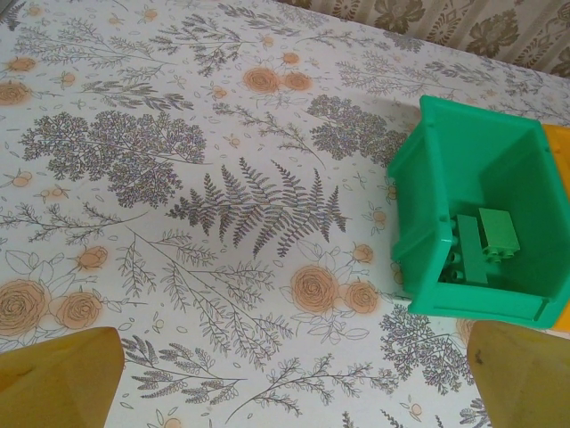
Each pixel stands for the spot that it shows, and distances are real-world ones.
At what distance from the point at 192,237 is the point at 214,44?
0.802 feet

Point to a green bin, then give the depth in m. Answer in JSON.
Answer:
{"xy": [427, 232], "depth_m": 0.254}

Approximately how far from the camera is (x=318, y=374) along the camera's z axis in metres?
0.257

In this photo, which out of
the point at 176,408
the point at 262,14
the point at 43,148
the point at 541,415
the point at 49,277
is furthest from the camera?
the point at 262,14

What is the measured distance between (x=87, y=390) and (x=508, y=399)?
9.7cm

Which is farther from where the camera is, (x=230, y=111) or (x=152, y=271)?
(x=230, y=111)

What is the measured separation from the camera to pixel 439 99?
12.02 inches

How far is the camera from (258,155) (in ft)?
1.112

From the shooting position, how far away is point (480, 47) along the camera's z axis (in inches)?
19.76

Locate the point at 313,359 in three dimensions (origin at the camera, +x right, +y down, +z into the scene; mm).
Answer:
(19, 109, 261)

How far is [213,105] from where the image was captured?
0.357m

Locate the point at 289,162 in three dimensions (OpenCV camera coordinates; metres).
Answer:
(0.001, -0.051, 0.342)

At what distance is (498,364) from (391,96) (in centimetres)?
38.6

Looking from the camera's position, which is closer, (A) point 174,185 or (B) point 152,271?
(B) point 152,271

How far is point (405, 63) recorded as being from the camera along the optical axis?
45.2 cm

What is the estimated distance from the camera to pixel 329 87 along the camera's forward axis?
0.403 meters

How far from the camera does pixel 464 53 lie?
0.489 meters

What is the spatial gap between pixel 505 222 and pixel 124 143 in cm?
35.6
